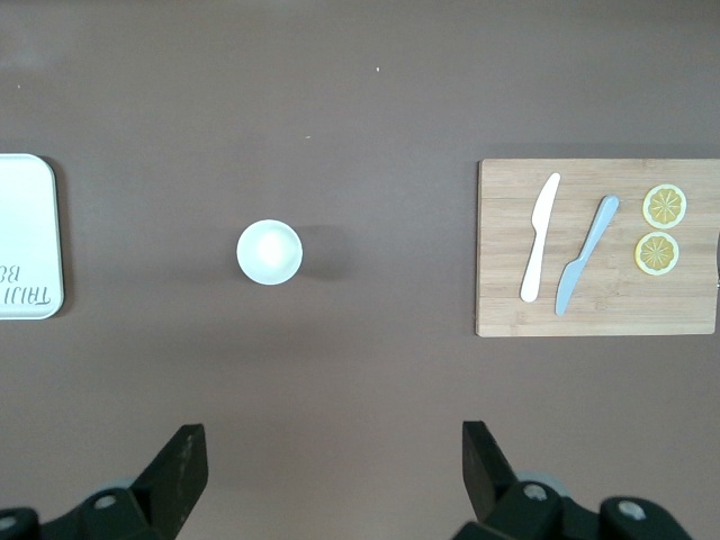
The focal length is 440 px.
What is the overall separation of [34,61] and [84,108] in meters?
0.085

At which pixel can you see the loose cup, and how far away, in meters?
[269,252], 0.509 meters

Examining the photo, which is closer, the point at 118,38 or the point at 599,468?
the point at 118,38

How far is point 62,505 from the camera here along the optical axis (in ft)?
2.029

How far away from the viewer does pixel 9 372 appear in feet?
1.971

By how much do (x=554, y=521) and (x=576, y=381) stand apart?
0.583 metres

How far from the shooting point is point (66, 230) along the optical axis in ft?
1.914

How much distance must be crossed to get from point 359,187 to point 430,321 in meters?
0.206

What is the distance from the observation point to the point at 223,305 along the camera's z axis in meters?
0.594

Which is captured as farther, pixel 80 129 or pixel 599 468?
pixel 599 468

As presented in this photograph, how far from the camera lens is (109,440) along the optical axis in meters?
0.611

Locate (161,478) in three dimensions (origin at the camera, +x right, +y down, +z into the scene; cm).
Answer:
(-5.4, 5.6, 11.6)

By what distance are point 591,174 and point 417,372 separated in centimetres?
35.1

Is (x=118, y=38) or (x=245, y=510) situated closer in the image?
(x=118, y=38)

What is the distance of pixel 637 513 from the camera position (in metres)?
0.092

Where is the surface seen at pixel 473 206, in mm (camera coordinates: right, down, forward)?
(148, -88, 584)

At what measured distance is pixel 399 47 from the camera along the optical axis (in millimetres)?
564

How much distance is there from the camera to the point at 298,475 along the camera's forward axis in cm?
61.7
